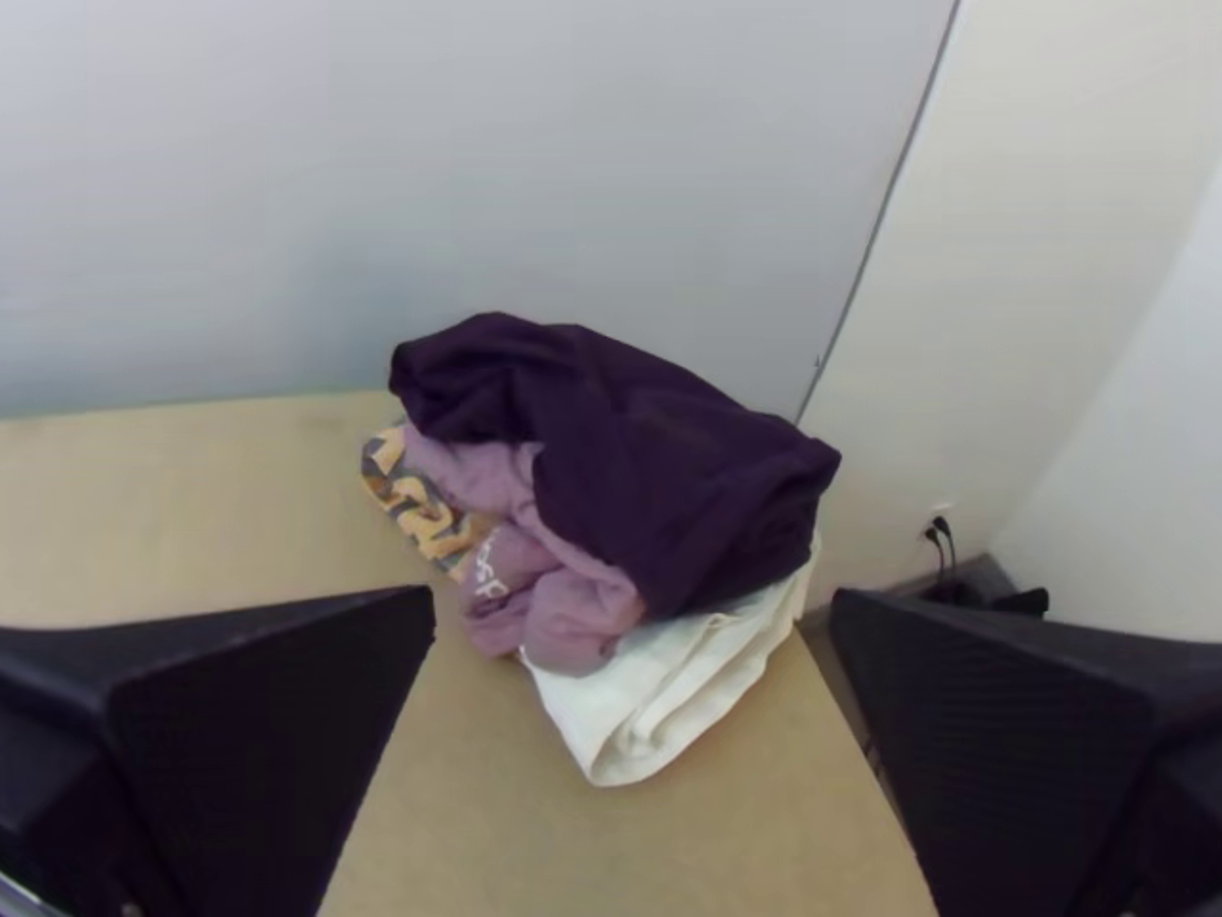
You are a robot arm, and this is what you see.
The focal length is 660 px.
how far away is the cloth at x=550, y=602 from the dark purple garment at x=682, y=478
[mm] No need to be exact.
Around 95mm.
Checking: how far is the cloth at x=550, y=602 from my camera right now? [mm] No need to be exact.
Around 331mm.
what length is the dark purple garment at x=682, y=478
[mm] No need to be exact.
Around 268mm.
